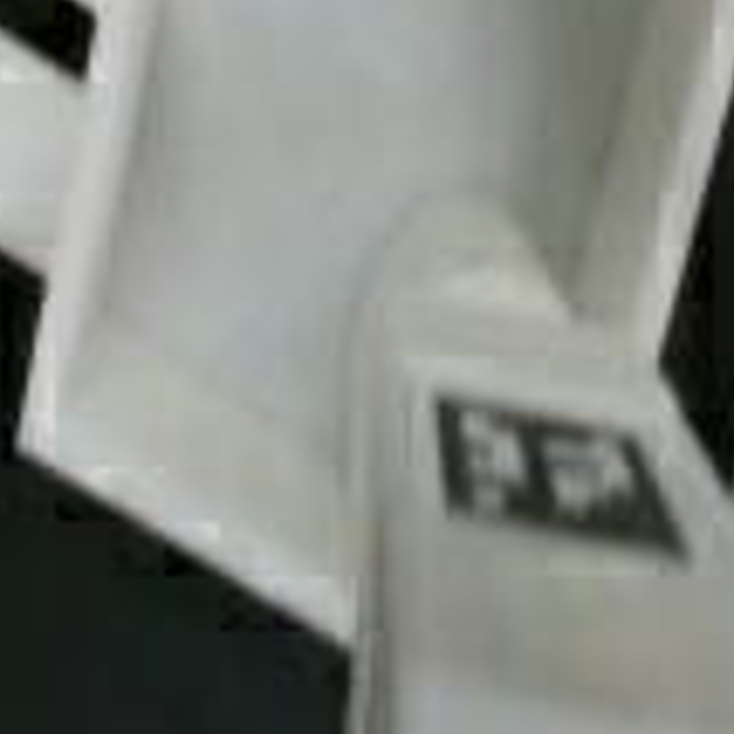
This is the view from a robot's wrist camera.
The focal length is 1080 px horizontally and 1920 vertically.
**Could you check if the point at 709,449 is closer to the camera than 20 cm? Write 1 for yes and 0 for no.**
1

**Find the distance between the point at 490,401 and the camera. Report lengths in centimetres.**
Maybe 10.7 cm.

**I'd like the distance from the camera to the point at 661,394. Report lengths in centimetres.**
It's about 11.5 cm away.

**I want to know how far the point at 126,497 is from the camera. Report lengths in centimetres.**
That's 13.5 cm.

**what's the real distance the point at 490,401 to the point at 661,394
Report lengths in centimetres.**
I get 2.1 cm.

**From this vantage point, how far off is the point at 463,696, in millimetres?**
Roughly 69 mm.

